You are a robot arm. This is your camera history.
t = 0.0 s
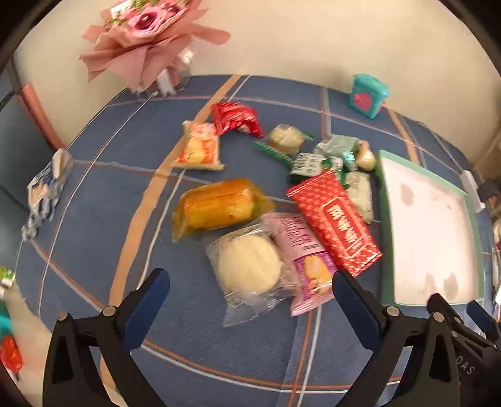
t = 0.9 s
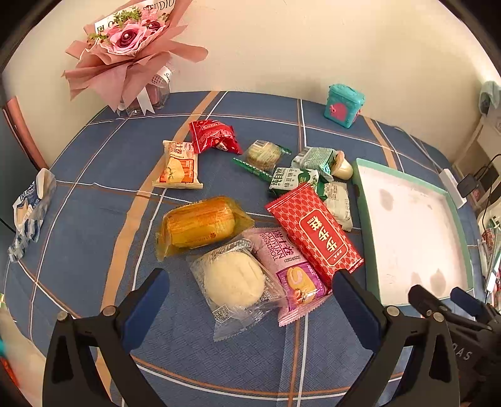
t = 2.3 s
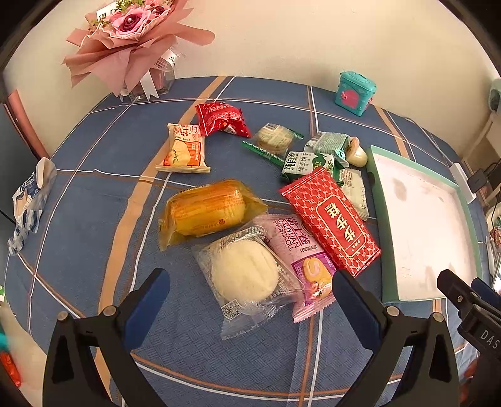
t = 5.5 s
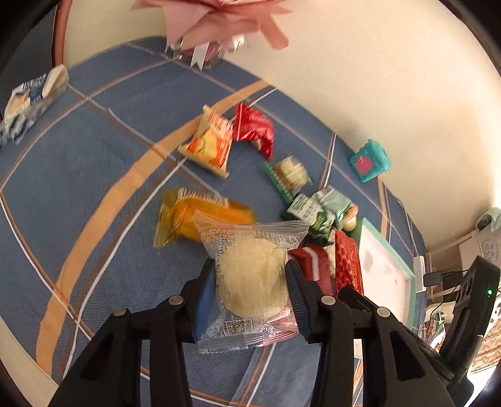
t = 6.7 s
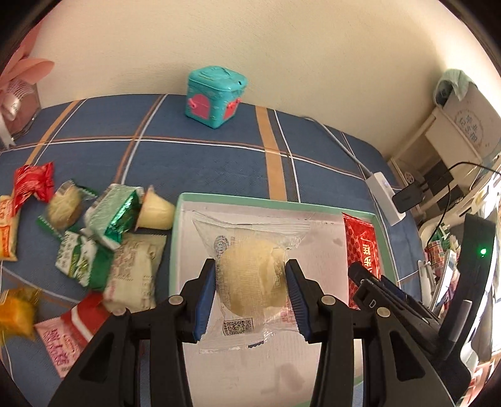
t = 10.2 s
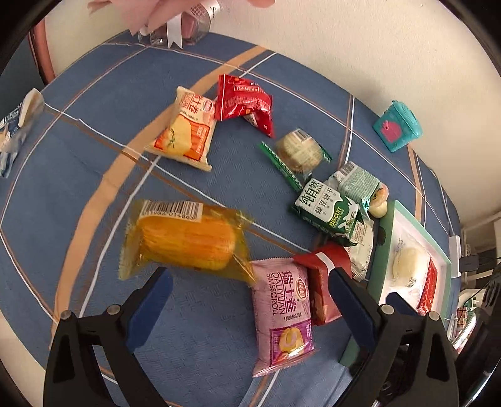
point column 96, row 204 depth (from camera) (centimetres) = 15
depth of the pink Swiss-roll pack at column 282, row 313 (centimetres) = 13
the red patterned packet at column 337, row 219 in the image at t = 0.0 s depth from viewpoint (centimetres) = 18
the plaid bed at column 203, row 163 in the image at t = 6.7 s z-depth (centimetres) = 24
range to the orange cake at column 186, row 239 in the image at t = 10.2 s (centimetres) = 12
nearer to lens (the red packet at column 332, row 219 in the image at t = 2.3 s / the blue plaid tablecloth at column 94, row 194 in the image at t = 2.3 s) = red packet
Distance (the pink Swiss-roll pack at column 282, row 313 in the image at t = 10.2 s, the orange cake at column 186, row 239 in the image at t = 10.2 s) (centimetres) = 9
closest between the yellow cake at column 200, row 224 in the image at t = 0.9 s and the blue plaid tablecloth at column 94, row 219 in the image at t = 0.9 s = yellow cake
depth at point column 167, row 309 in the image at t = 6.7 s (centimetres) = 7
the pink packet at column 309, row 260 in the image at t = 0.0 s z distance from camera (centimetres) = 16
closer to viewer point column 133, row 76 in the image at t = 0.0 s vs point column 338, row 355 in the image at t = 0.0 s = point column 338, row 355 in the image at t = 0.0 s
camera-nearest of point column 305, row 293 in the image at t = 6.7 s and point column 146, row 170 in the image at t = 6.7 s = point column 305, row 293 in the image at t = 6.7 s
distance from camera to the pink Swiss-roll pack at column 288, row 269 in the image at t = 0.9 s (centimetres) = 17
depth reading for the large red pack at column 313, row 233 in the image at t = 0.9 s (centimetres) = 19
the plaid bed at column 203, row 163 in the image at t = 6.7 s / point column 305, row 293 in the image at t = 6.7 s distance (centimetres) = 21
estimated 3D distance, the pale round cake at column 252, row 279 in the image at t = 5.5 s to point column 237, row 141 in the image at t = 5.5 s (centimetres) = 23
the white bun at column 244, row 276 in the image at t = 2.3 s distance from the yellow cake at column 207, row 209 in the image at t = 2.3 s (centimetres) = 7
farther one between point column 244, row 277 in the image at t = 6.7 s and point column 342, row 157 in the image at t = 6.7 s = point column 342, row 157 in the image at t = 6.7 s
